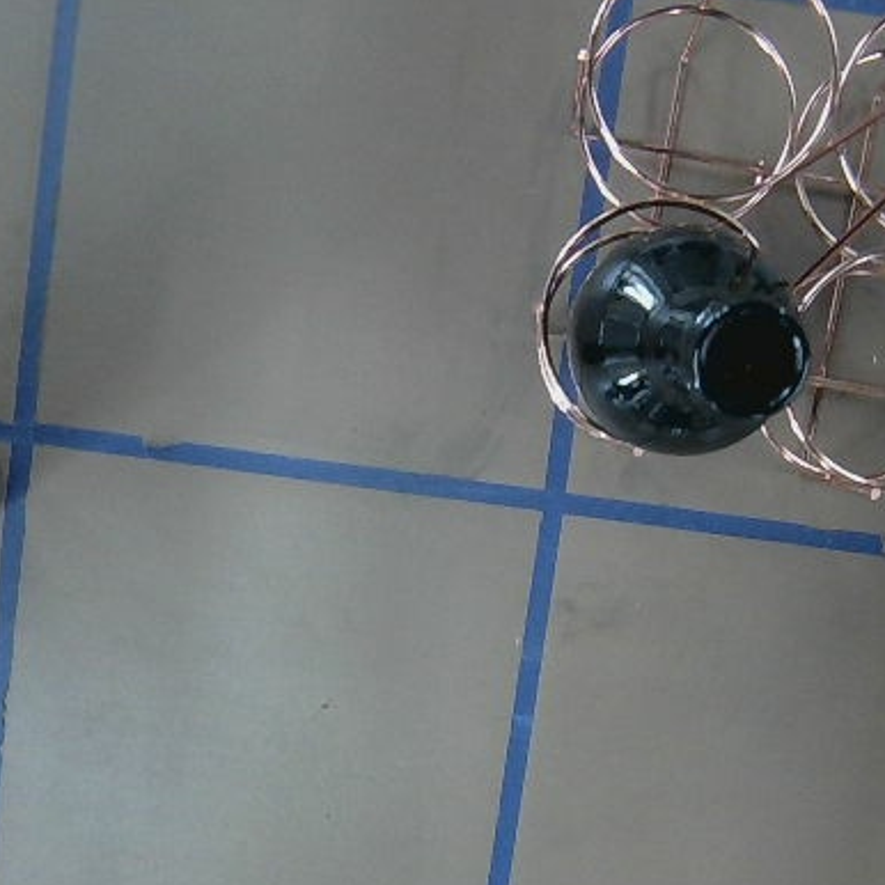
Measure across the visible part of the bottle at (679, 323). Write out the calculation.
True size ≈ 6.7 cm
Edge pixels: (652, 232), (716, 447)
Size in pixels = √((716 - 652)² + (447 - 232)²) = 224 px
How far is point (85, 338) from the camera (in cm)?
48.5
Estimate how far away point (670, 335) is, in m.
0.283
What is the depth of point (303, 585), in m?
0.494
